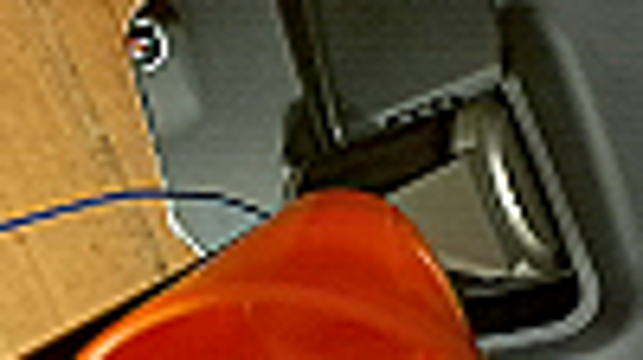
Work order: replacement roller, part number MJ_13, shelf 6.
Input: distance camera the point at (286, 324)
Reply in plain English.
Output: In this image, the depth of the point at (286, 324) is roughly 14.2 cm.
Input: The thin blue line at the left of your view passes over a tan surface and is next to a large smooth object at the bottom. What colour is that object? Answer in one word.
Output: Orange
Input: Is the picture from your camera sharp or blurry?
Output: The picture is blurry and low in detail.
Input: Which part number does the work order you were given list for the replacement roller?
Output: The work order lists part number MJ_13.
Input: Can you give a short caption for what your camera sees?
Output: Orange object beside a grey machine
